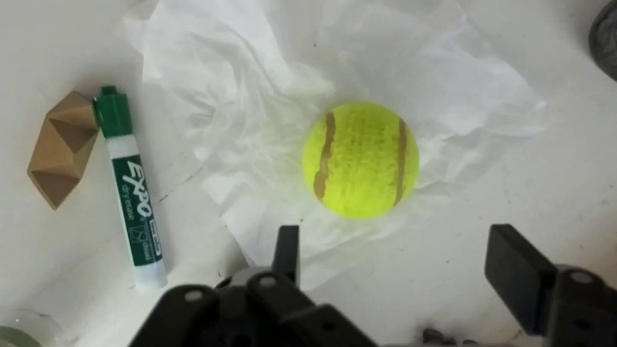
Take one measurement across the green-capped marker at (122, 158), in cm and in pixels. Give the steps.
Physical span ≈ 11.6 cm
Opposite edges: (106, 86), (153, 288)
Span in pixels = √((153 - 106)² + (288 - 86)²) = 207 px
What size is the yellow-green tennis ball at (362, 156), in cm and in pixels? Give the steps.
Physical span ≈ 5.8 cm
Opposite edges: (316, 196), (404, 122)
Span in pixels = √((404 - 316)² + (196 - 122)²) = 115 px
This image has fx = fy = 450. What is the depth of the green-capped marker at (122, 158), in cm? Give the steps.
Distance from the camera = focal length × physical span / span in pixels = 450 × 11.6 / 207 = 25.2 cm
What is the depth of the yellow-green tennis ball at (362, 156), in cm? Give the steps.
Distance from the camera = focal length × physical span / span in pixels = 450 × 5.8 / 115 = 22.7 cm
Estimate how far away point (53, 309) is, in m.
0.277
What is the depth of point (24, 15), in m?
0.246
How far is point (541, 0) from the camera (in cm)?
26.5
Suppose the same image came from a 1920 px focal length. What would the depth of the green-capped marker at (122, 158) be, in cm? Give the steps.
Distance from the camera = focal length × physical span / span in pixels = 1920 × 11.6 / 207 = 107.6 cm
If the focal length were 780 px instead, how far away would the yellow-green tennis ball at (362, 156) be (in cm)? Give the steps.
Distance from the camera = focal length × physical span / span in pixels = 780 × 5.8 / 115 = 39.3 cm
